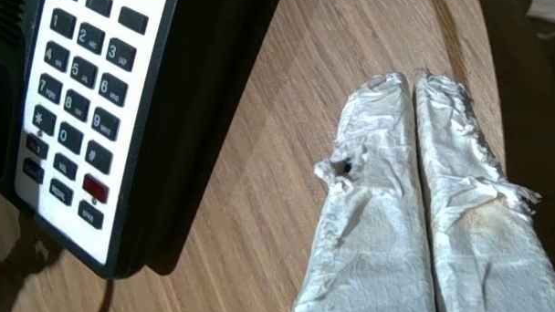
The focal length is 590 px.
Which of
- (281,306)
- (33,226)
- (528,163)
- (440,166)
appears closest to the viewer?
(440,166)

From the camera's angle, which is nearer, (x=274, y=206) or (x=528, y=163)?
(x=528, y=163)

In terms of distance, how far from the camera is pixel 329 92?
24.0 cm

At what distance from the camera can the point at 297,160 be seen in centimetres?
24.9

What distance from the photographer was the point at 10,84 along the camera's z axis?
298 millimetres

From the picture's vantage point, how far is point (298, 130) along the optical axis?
0.816 ft

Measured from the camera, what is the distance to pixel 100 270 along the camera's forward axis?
10.69 inches

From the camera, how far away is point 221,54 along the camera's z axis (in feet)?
0.826

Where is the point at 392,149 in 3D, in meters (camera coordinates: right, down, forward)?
(0.019, -0.001, 0.096)

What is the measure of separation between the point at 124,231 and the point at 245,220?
0.050 meters

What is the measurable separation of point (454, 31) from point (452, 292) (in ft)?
0.488

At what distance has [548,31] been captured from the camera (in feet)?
2.406

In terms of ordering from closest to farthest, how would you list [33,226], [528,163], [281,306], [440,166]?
[440,166], [528,163], [281,306], [33,226]

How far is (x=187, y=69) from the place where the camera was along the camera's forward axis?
9.52 inches

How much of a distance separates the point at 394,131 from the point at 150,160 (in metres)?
0.167

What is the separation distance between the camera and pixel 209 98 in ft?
0.848

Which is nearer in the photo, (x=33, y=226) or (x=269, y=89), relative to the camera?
(x=269, y=89)

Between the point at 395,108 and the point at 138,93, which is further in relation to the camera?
the point at 138,93

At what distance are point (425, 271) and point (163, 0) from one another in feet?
0.586

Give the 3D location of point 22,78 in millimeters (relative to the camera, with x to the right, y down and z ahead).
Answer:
(-118, -37, 291)

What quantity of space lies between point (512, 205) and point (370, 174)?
2.2 centimetres

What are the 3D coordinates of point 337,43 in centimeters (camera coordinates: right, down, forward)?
(2.5, -4.6, 23.7)
